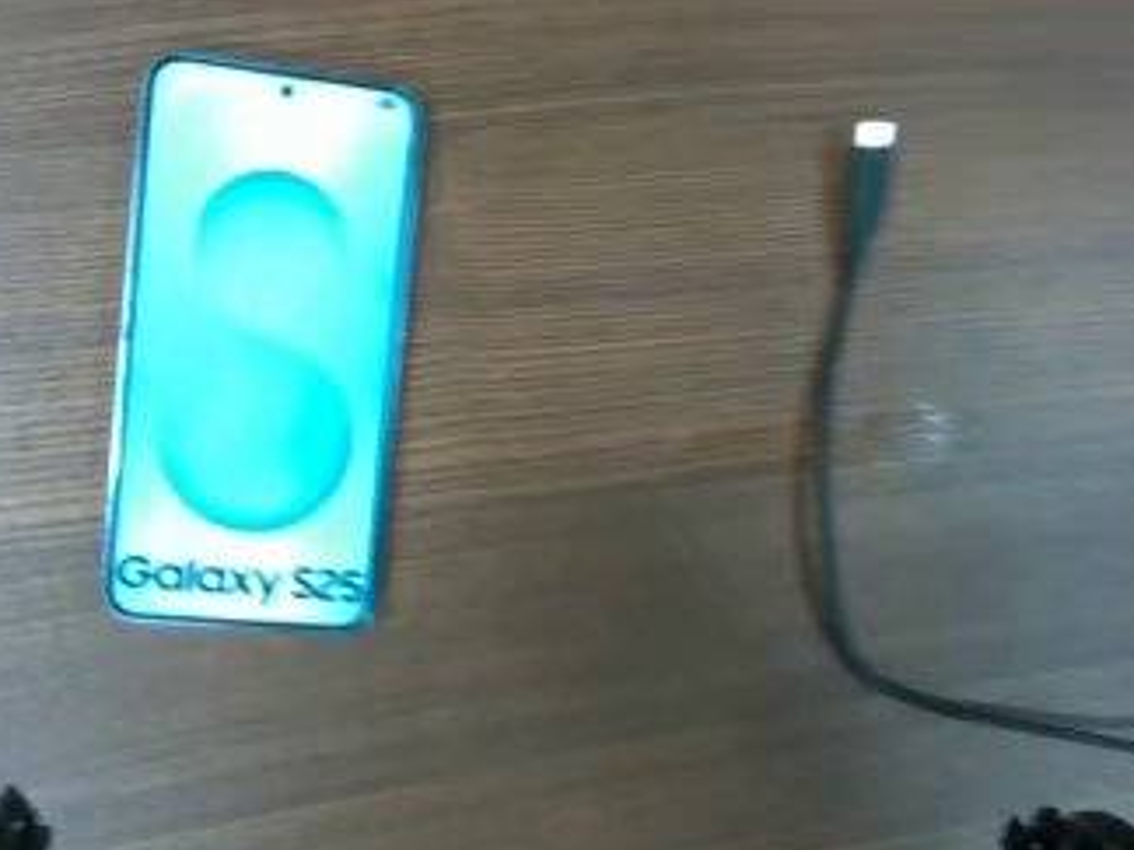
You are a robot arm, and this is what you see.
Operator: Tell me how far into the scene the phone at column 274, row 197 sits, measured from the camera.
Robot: 29.2 cm
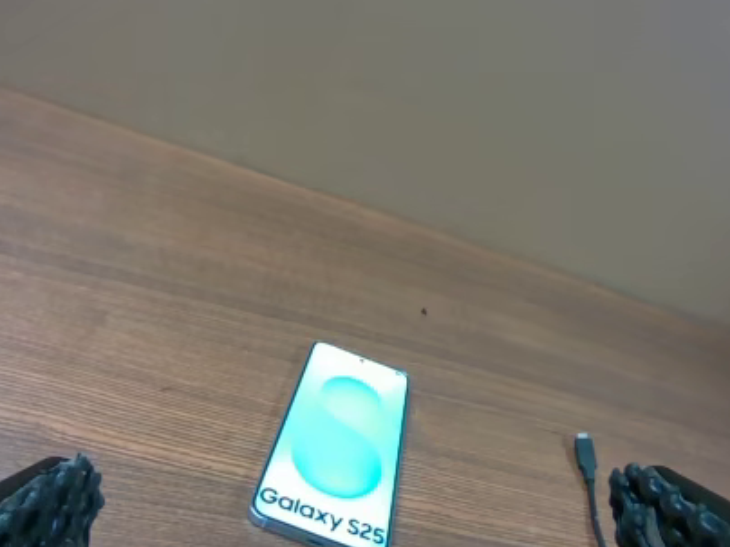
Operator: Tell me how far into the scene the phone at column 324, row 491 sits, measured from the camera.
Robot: 29.2 cm
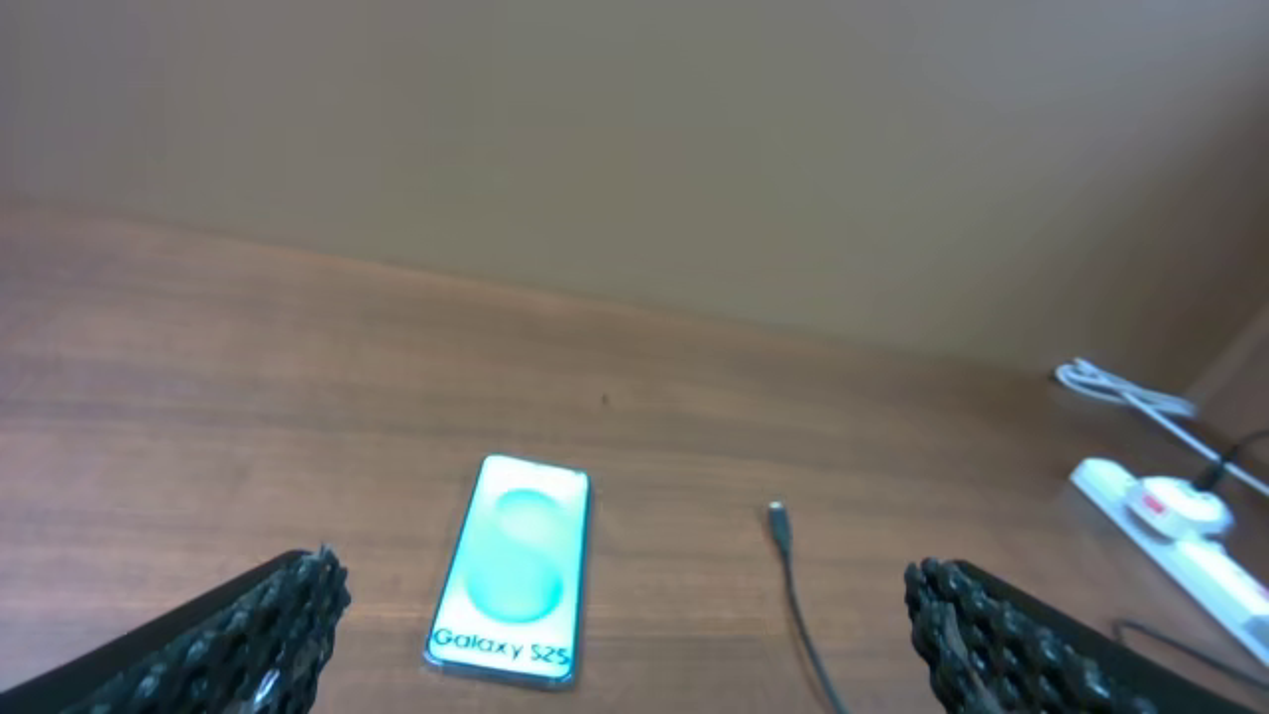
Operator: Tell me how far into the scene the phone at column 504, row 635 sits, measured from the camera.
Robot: 30.4 cm
